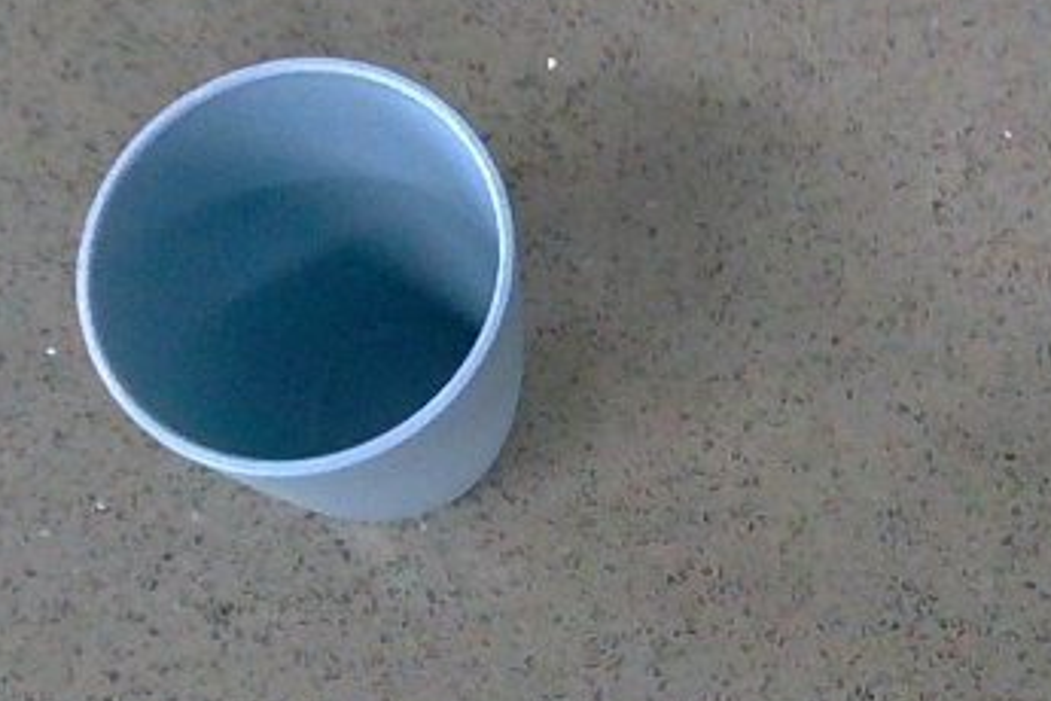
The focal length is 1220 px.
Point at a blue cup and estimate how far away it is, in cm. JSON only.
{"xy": [293, 275], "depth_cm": 27.4}
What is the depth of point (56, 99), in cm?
34.2
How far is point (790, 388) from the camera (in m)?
0.31
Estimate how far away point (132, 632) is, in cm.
30.3
